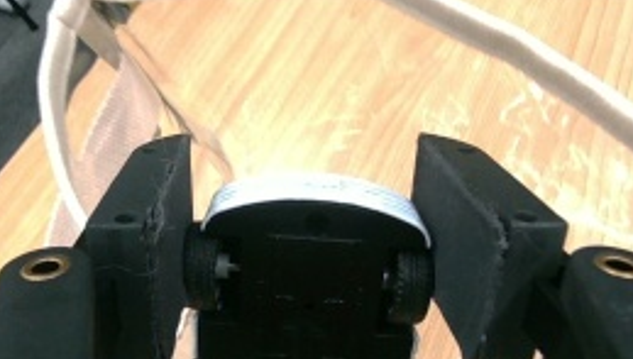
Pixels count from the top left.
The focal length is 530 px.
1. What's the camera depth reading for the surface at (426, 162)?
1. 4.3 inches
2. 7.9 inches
1
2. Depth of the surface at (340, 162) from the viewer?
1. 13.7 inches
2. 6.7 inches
1
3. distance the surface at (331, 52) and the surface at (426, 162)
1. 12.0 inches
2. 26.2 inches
1
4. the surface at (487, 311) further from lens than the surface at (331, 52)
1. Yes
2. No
2
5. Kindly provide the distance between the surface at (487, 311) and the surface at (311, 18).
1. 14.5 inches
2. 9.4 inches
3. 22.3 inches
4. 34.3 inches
1
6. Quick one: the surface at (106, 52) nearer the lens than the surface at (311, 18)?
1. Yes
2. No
1
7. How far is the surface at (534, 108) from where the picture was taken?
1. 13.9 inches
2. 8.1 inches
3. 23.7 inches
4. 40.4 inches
1
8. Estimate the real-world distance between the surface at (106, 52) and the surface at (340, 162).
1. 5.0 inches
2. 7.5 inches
2
